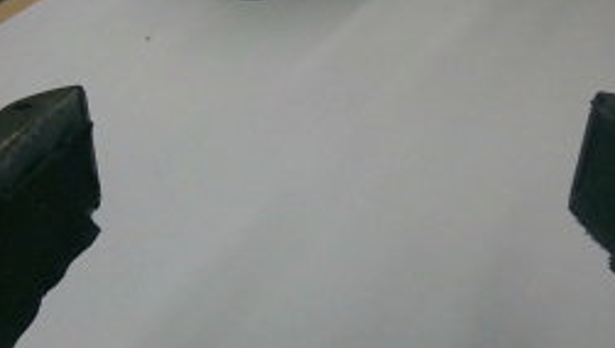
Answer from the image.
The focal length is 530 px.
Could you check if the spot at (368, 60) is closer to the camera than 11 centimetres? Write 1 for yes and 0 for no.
0

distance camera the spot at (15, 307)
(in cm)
7.5 centimetres.

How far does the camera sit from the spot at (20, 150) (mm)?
It's roughly 75 millimetres from the lens.

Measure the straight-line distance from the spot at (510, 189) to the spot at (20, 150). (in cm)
Around 15.7 centimetres.

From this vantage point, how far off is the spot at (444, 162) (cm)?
Close to 20.1 centimetres.

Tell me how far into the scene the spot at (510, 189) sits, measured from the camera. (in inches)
Around 7.3 inches.

